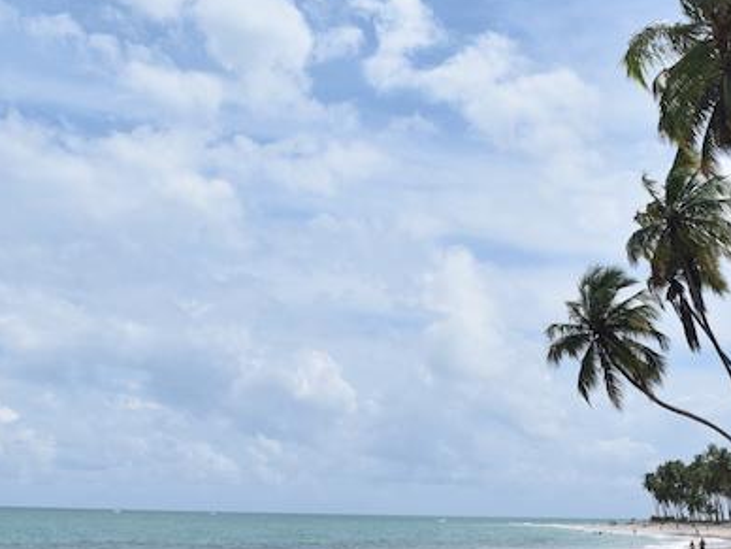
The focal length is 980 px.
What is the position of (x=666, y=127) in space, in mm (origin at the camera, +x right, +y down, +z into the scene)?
(5732, -2803, 18343)

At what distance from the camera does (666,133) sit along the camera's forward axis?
60.7ft

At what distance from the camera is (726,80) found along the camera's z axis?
1764 centimetres

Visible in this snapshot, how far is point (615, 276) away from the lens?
3361 centimetres

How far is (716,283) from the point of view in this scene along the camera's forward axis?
29511 millimetres

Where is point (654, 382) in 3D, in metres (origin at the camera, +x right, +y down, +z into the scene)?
(10.10, 3.74, 33.10)

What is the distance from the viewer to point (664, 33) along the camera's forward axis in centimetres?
1857

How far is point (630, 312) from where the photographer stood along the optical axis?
32.9 m

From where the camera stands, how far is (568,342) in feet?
111

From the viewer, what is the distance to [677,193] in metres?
29.7

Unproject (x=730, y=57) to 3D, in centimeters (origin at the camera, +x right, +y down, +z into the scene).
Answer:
(662, -394, 1743)

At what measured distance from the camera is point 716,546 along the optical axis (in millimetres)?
71917
